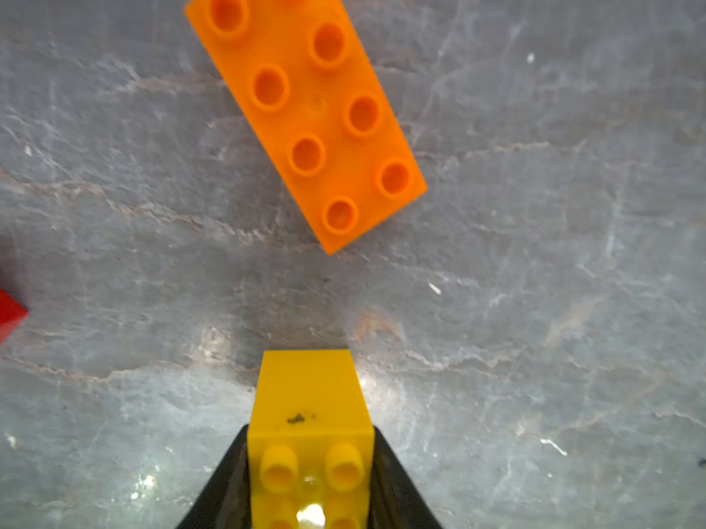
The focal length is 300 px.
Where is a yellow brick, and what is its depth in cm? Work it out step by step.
Position in the image: (312, 436)
Edge pixels: (247, 439), (373, 439)
Size in pixels = 373 - 247 = 126 px
Physical size ≈ 3.2 cm
Distance = focal length * physical size / size in pixels = 300 * 3.2 / 126 = 7.6 cm
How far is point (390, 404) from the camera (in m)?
0.117
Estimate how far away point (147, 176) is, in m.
0.091
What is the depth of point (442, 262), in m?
0.103
